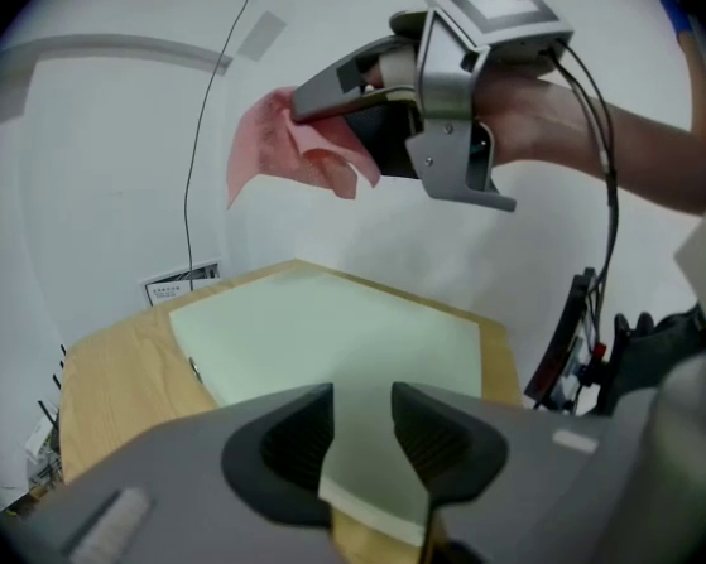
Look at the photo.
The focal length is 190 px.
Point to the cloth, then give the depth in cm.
283,152, 15.1 cm
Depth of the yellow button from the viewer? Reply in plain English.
I can't answer that: there isn't a yellow button in the photo.
